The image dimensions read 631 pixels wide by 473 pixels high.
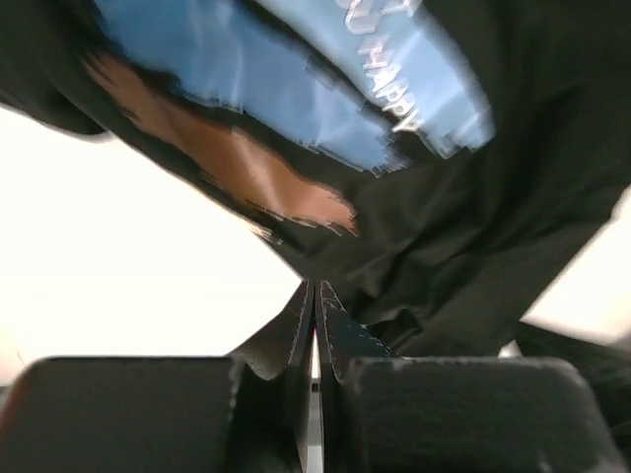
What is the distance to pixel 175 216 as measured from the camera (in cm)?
25.1

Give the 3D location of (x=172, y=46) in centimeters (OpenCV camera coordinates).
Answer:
(-6.3, -8.9, 16.9)

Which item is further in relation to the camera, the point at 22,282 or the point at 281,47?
the point at 22,282

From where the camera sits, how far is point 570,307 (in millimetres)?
374

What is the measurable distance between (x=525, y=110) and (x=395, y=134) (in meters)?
0.08

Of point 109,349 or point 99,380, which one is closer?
point 99,380

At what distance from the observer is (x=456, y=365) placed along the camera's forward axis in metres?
0.03

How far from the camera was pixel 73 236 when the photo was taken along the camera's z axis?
0.25 m

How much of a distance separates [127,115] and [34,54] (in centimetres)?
3.5

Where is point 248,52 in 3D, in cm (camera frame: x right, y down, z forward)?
(-3.0, -9.0, 17.7)

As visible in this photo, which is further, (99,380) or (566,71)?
(566,71)

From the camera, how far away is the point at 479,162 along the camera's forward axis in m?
0.24

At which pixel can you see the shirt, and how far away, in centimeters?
(473, 218), 27.2 centimeters

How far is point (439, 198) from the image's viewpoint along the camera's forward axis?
25.5cm

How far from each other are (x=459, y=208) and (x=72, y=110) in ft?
0.75

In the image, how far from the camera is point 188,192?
0.24 metres

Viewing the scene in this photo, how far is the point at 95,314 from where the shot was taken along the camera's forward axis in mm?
304

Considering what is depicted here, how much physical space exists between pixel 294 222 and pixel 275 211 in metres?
0.01
